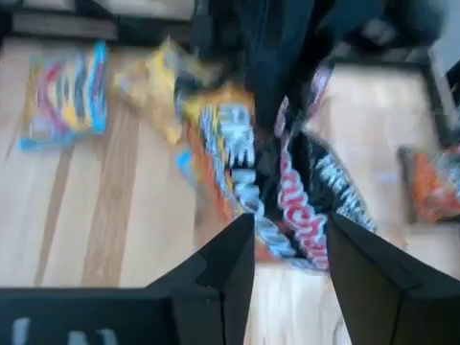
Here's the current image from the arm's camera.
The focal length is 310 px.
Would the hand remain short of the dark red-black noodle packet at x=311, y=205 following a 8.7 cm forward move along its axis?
No.
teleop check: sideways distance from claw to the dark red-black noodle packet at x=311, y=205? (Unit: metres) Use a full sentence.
For the fingers to line up with the dark red-black noodle packet at x=311, y=205, the hand should shift 0.018 m to the right.
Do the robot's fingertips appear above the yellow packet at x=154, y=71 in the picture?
No.
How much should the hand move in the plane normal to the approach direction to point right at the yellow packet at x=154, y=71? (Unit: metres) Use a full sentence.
It's 0.171 m to the left and 0.039 m up in the gripper's frame.
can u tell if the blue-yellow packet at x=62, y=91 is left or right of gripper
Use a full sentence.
Relative to the gripper, the blue-yellow packet at x=62, y=91 is on the left.
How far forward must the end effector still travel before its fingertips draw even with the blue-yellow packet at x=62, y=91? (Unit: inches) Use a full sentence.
The remaining forward travel before the fingers are even with the blue-yellow packet at x=62, y=91 is 13.0 in.
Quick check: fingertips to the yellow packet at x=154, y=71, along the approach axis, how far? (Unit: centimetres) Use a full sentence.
To be level with the yellow packet at x=154, y=71, the gripper must still advance 39.5 cm.
